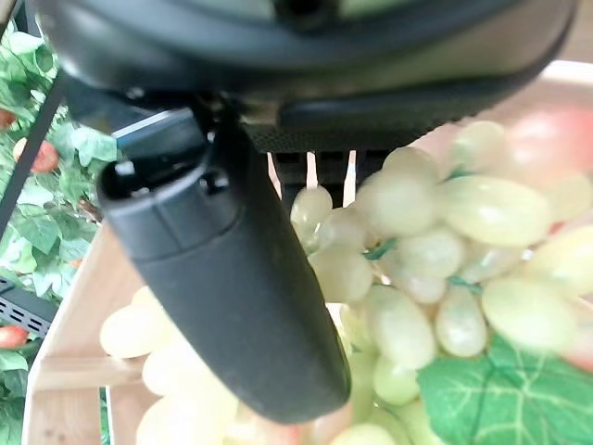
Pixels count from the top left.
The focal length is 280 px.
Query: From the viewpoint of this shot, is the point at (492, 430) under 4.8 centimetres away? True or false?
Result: False.
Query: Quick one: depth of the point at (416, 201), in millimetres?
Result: About 88 millimetres.
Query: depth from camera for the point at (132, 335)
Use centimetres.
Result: About 10.2 centimetres.
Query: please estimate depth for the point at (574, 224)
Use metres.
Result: About 0.099 metres.
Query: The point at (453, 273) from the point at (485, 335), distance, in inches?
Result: About 0.9 inches.
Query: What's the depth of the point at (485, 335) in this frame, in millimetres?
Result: About 95 millimetres.
